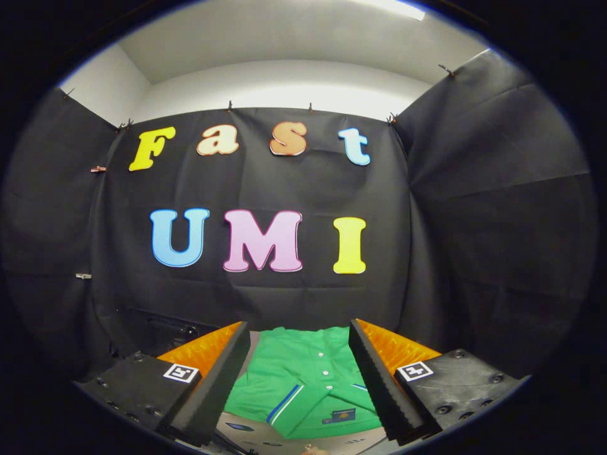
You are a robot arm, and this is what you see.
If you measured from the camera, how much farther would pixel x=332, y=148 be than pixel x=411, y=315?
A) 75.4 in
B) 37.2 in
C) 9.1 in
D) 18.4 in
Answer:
C
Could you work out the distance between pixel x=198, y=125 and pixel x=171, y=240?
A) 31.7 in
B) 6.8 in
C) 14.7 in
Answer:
A
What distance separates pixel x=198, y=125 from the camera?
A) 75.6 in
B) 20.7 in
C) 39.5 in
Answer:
C
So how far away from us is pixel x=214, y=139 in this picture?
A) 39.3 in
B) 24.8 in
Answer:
A
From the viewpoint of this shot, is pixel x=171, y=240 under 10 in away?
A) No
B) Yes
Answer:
A
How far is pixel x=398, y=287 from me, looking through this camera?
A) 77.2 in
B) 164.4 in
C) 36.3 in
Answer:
C
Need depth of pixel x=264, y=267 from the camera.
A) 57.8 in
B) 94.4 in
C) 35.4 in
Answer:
C
